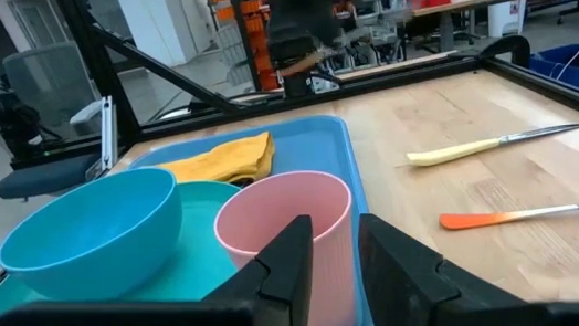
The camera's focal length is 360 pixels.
Prompt: Figure out whether the surface at (416, 80) or the surface at (137, 286) is nearer the camera. Return JSON.
Response: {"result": "surface at (137, 286)"}

Prompt: Figure out whether the surface at (198, 225) or the surface at (397, 95) is nearer the camera. Return JSON.
Response: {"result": "surface at (198, 225)"}

Prompt: Figure out whether the surface at (162, 100) or the surface at (136, 21) is nearer the camera. Return JSON.
Response: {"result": "surface at (162, 100)"}

Prompt: How much distance separates the camera from the surface at (376, 60) (inches)? Return JSON.
Response: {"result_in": 87.7}

